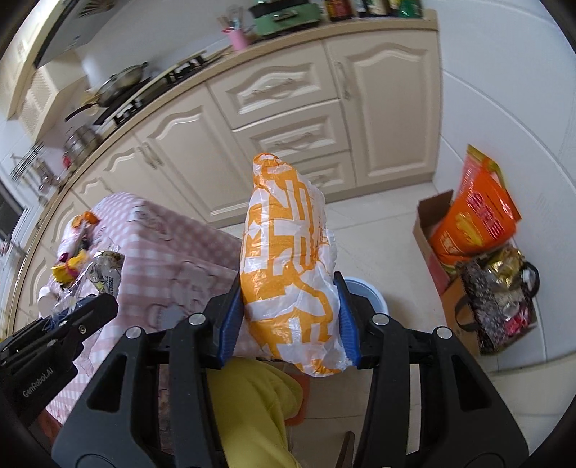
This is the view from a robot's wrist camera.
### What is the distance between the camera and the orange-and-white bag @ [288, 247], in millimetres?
105 mm

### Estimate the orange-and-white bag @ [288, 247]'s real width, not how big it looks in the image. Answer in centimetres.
4.6 cm

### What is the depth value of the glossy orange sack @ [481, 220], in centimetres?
48.1 cm

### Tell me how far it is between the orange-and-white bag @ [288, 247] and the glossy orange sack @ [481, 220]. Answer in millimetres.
685 mm

